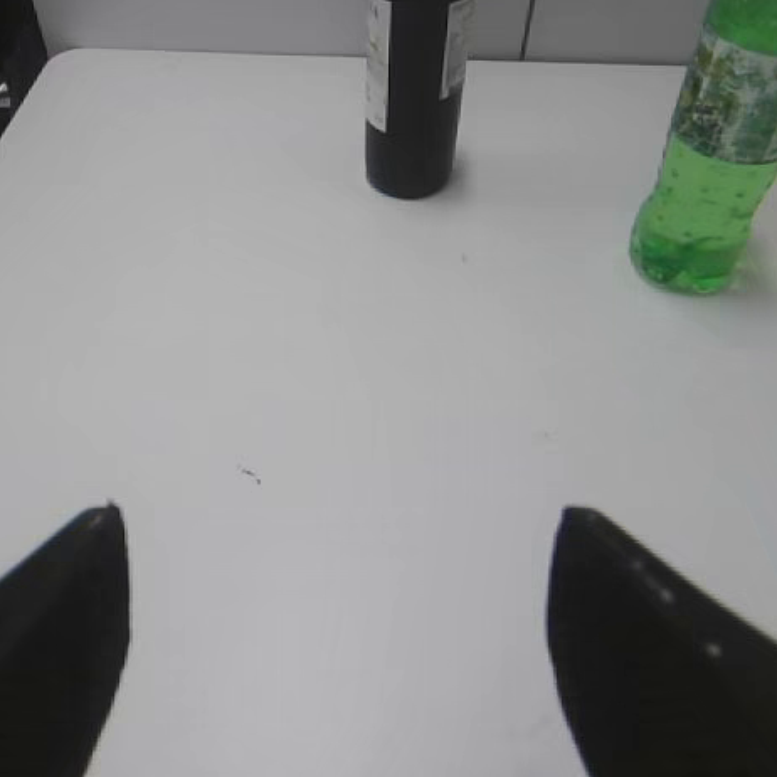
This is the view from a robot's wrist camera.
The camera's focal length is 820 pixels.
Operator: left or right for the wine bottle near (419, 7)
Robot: Right.
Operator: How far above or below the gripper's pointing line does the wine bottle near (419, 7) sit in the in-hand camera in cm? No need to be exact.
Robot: 9 cm up.
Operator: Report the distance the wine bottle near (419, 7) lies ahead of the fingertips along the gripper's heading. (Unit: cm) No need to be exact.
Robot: 37 cm.
